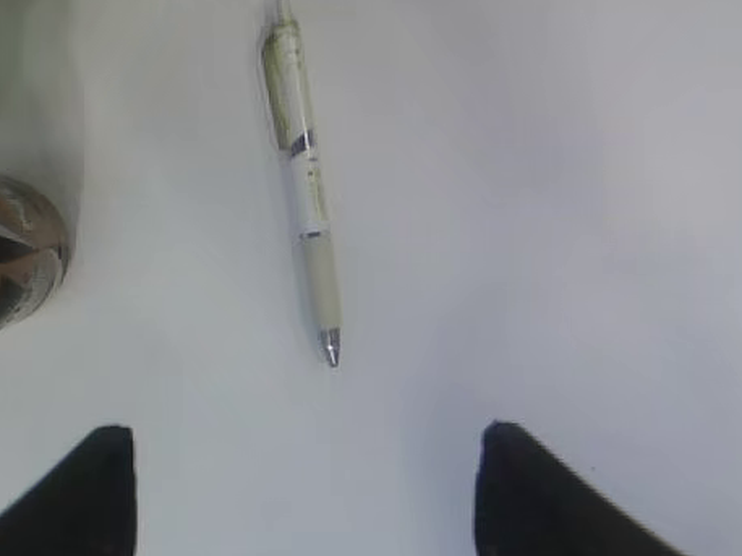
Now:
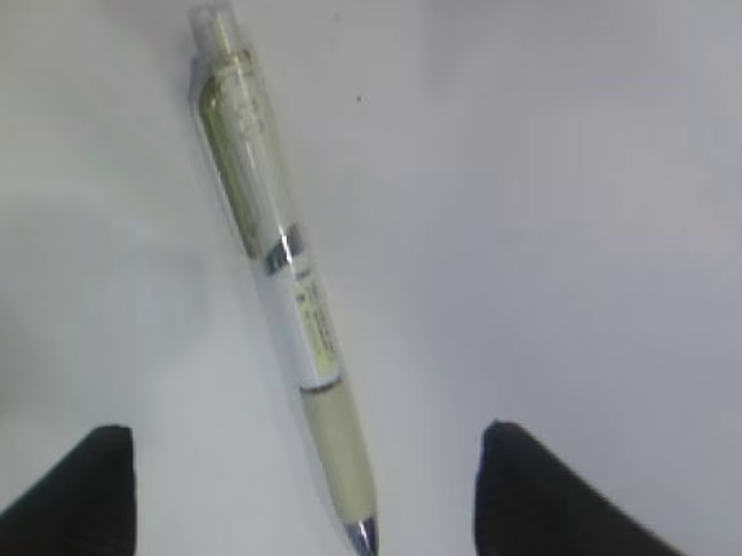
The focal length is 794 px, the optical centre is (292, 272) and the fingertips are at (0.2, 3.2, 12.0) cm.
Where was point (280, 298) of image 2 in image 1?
[295, 172]
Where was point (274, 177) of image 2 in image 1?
[303, 97]
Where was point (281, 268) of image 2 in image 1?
[299, 152]
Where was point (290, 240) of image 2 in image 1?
[309, 137]
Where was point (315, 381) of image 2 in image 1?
[310, 228]
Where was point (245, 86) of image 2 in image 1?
[292, 41]
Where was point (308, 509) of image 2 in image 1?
[293, 323]
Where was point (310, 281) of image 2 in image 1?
[317, 165]
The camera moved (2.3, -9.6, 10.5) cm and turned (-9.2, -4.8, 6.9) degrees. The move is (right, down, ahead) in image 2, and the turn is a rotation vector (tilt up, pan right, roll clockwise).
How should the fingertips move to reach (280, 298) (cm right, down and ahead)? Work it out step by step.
Match in image 1: (295, 172)
Lens distortion: small
With the camera's turn undone = (295, 172) rotated by (9.2, 4.8, -6.9) degrees = (343, 35)
Shift in y = 35 - 298 = -263 px
Pixels from centre = 35 - 272 = -237 px
Depth = (focal length × move down - pixels from centre × move ahead) / shift = (794 × (-9.6) - (-237) × 10.5) / (-263) = (-7622.4 - (-2488.5)) / (-263) = -5133.9 / (-263) = 19.5 cm
Right of the camera = (x - centre x) × depth / focal length = (280 - 292) × 19.5 / 794 = -0.3 cm
Down from the camera = (y - centre y) × depth / focal length = (298 - 272) × 19.5 / 794 = 0.6 cm
Offset = (right, down, depth) - fingertips = (-0.3, 0.6, 19.5) - (0.2, 3.2, 12.0) = (-0.5, -2.6, 7.5) cm
Between the fingers? no
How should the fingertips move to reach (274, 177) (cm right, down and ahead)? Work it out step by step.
Match in image 1: (303, 97)
Lens distortion: small
With the camera's turn undone = (303, 97) rotated by (9.2, 4.8, -6.9) degrees = (342, -48)
Shift in y = -48 - 177 = -225 px
Pixels from centre = -48 - 272 = -320 px
Depth = (focal length × move down - pixels from centre × move ahead) / shift = (794 × (-9.6) - (-320) × 10.5) / (-225) = (-7622.4 - (-3360)) / (-225) = -4262.4 / (-225) = 18.9 cm
Right of the camera = (x - centre x) × depth / focal length = (274 - 292) × 18.9 / 794 = -0.4 cm
Down from the camera = (y - centre y) × depth / focal length = (177 - 272) × 18.9 / 794 = -2.3 cm
Offset = (right, down, depth) - fingertips = (-0.4, -2.3, 18.9) - (0.2, 3.2, 12.0) = (-0.6, -5.5, 6.9) cm
Between the fingers? no
